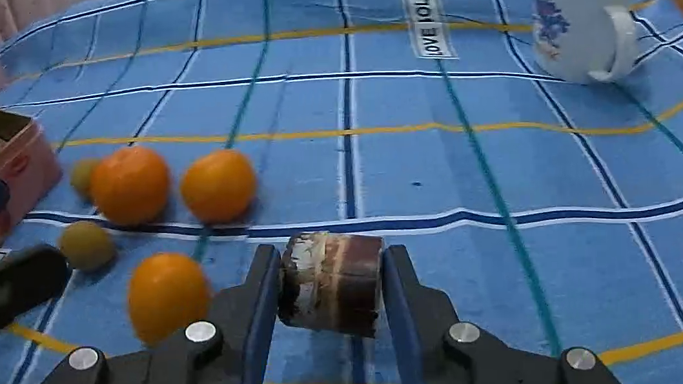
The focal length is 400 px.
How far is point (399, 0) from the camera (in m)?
0.356
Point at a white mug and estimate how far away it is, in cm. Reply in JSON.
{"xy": [574, 26], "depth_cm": 25.1}
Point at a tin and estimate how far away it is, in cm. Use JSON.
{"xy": [0, 122], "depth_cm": 25.9}
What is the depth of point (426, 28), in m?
0.351
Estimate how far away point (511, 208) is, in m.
0.181
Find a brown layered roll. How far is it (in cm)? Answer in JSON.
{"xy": [332, 293], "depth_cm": 10.9}
